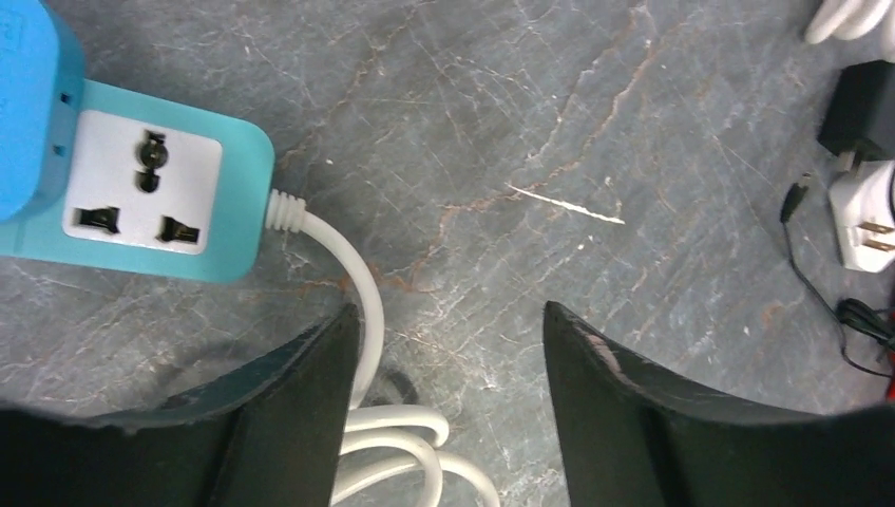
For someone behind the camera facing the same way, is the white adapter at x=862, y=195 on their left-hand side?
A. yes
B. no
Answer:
B. no
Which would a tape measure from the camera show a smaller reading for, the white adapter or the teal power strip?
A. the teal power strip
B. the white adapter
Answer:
A. the teal power strip
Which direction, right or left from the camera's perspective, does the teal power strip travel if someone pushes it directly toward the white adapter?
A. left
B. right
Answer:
B. right
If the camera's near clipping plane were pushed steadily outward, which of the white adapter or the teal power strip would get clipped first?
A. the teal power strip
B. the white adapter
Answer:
A. the teal power strip
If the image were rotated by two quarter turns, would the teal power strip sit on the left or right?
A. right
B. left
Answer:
A. right
